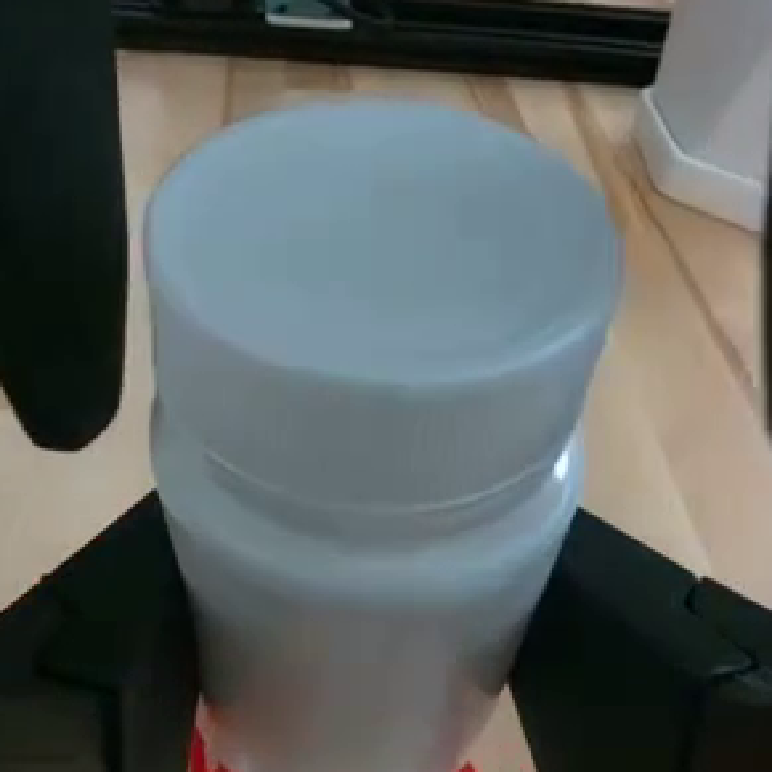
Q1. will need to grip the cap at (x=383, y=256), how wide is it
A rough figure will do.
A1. 30 mm.

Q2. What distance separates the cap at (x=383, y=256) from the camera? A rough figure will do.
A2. 59 mm.

